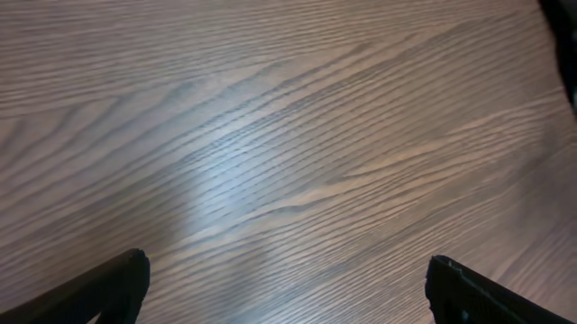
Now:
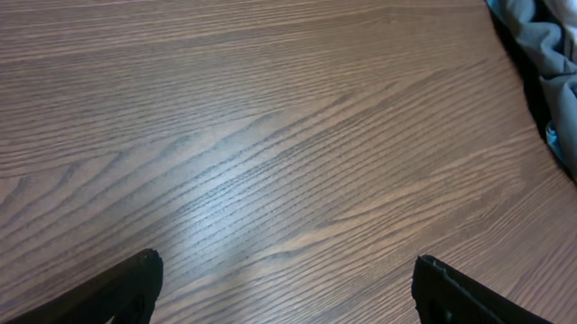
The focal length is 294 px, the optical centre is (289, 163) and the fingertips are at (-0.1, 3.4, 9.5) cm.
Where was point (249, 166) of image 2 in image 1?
[256, 116]
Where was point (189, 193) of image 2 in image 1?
[194, 142]
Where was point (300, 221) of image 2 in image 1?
[309, 176]
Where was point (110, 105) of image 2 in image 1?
[108, 46]
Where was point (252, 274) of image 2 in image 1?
[259, 227]
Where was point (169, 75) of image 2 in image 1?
[172, 15]
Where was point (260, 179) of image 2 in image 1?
[267, 131]
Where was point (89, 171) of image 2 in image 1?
[89, 115]
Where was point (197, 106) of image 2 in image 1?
[203, 50]
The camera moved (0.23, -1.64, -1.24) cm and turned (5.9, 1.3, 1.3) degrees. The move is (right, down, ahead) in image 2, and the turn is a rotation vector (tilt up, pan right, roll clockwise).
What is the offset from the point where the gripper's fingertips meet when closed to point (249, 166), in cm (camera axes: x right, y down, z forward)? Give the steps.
Same point in image 1: (256, 116)
Lens distortion: small
Without the rotation = (256, 116) rotated by (-5.9, -1.3, -1.3) degrees = (249, 147)
Disparity in y = 147 - 166 = -19 px
Pixels from centre = 147 - 163 = -16 px
Depth = (focal length × move down - pixels from centre × move ahead) / disparity = (294 × (-1.64) - (-16) × (-1.24)) / (-19) = (-482.16 - 19.84) / (-19) = -502 / (-19) = 26.4 cm
Right of the camera = (x - centre x) × depth / focal length = (249 - 289) × 26.4 / 294 = -3.6 cm
Down from the camera = (y - centre y) × depth / focal length = (166 - 163) × 26.4 / 294 = 0.3 cm
Offset = (right, down, depth) - fingertips = (-3.6, 0.3, 26.4) - (-0.1, 3.4, 9.5) = (-3.5, -3.1, 16.9) cm
Is that point where the fingertips would close? no
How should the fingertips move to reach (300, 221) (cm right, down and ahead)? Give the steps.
Same point in image 1: (309, 176)
Lens distortion: small
Without the rotation = (309, 176) rotated by (-5.9, -1.3, -1.3) degrees = (303, 206)
Disparity in y = 206 - 221 = -15 px
Pixels from centre = 206 - 163 = 43 px
Depth = (focal length × move down - pixels from centre × move ahead) / disparity = (294 × (-1.64) - 43 × (-1.24)) / (-15) = (-482.16 - (-53.32)) / (-15) = -428.84 / (-15) = 28.6 cm
Right of the camera = (x - centre x) × depth / focal length = (300 - 289) × 28.6 / 294 = 1.1 cm
Down from the camera = (y - centre y) × depth / focal length = (221 - 163) × 28.6 / 294 = 5.6 cm
Offset = (right, down, depth) - fingertips = (1.1, 5.6, 28.6) - (-0.1, 3.4, 9.5) = (1.2, 2.2, 19.1) cm
Is that point where the fingertips would close? no
